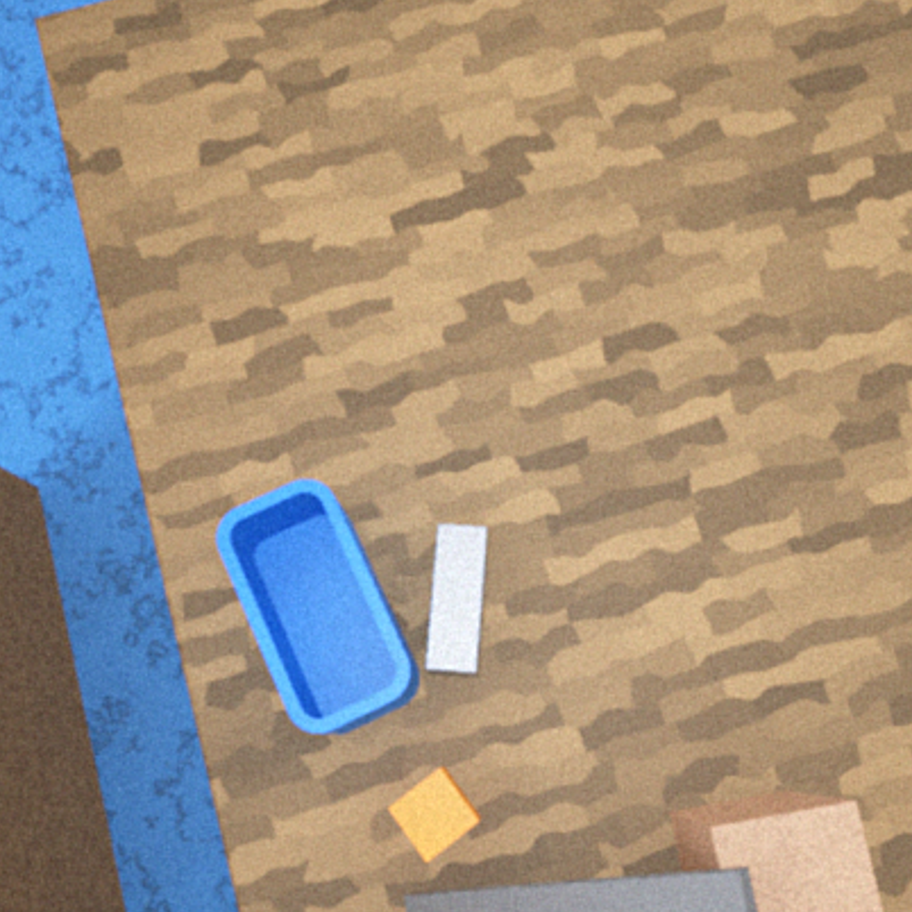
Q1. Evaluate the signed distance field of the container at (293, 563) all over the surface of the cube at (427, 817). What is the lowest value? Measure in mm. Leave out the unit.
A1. 38

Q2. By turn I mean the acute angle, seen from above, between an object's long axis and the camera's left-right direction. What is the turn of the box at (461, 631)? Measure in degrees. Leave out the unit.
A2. 85

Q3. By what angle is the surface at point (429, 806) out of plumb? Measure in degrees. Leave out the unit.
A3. 90

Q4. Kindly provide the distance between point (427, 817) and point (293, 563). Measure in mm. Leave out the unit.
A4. 153

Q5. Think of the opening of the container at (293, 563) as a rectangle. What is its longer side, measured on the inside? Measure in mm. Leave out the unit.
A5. 106

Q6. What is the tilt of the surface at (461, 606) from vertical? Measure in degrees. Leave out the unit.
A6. 90

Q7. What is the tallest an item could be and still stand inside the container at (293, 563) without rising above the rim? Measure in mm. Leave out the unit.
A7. 52

